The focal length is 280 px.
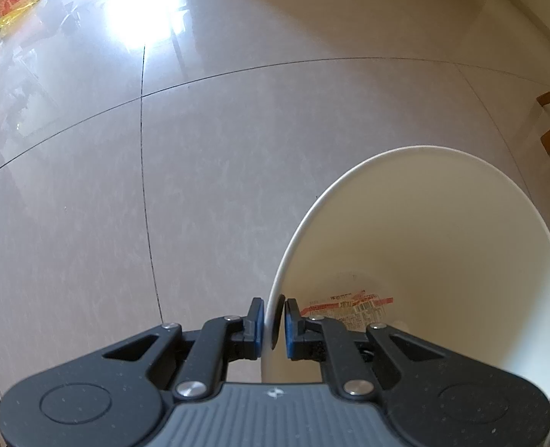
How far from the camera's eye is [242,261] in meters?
0.381

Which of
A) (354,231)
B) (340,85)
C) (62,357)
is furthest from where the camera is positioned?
(340,85)

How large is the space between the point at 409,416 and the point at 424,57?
693 millimetres

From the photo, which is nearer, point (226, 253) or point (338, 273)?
point (338, 273)

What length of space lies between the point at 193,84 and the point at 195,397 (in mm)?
543

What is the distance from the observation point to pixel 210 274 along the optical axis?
14.87 inches

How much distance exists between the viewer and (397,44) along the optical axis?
0.507m

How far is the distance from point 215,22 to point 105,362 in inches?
28.22

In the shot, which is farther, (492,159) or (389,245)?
(492,159)

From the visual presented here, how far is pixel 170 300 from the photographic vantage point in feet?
1.207

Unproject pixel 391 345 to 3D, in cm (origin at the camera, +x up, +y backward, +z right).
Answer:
(-3.7, -7.6, 3.6)

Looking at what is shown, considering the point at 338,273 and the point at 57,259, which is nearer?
the point at 338,273

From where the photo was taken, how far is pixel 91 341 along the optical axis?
34.7 cm

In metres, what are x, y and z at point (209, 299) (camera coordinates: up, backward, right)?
(-0.102, -0.367, -0.088)

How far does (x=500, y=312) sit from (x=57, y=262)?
1.966 ft

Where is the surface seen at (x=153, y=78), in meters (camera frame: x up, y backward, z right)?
(0.303, -0.497, -0.252)

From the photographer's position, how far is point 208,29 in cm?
53.7

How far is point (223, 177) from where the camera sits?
42.0 centimetres

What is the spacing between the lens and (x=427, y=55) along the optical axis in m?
0.501

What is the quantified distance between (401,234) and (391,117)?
344 millimetres

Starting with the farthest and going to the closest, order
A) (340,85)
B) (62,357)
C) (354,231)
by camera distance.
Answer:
(340,85)
(62,357)
(354,231)

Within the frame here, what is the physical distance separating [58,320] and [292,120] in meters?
0.518

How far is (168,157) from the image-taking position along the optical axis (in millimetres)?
436
